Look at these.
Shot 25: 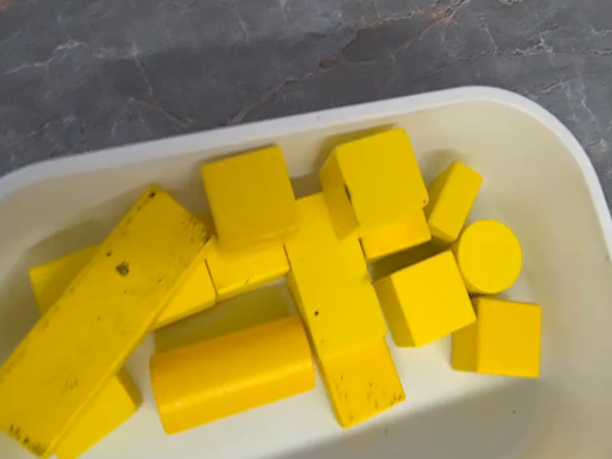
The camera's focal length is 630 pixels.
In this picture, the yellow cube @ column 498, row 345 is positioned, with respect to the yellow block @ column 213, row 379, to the right.
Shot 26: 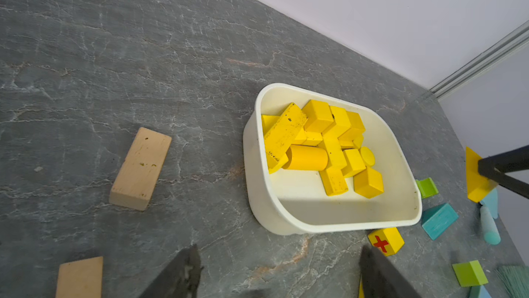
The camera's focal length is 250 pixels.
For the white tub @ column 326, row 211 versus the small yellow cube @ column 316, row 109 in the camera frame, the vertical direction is down.
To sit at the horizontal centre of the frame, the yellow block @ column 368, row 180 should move left.
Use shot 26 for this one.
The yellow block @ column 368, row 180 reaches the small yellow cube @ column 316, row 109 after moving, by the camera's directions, 3 in left, 4 in up and 1 in back.
